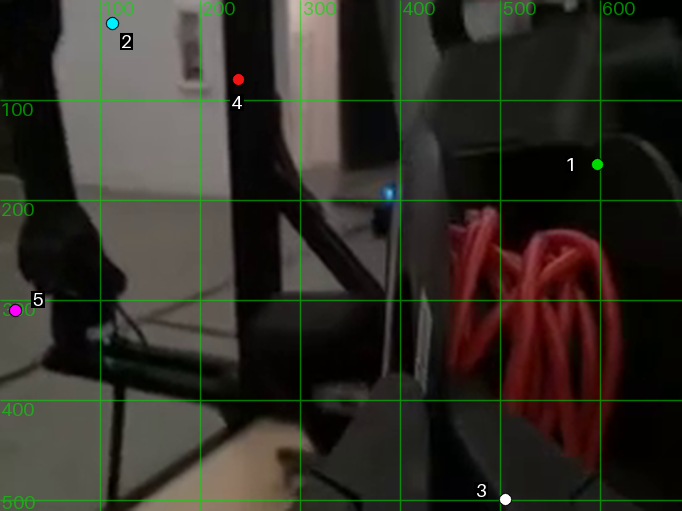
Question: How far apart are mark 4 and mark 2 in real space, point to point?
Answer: about 520.2 centimetres

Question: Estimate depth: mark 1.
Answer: about 14.6 centimetres

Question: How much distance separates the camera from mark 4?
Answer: about 68.1 centimetres

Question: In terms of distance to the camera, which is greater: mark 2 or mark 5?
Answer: mark 2

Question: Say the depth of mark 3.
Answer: about 7.0 centimetres

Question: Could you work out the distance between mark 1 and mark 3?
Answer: about 9.1 centimetres

